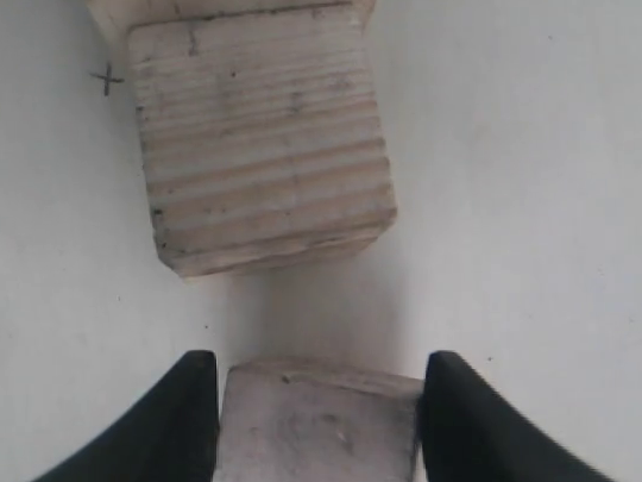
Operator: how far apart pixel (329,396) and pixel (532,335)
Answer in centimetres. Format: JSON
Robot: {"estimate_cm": 7.7}
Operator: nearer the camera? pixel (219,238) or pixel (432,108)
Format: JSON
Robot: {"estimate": "pixel (219,238)"}
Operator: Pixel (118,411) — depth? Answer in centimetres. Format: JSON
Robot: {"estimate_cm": 15.5}
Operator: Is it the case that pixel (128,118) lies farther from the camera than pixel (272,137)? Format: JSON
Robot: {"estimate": true}
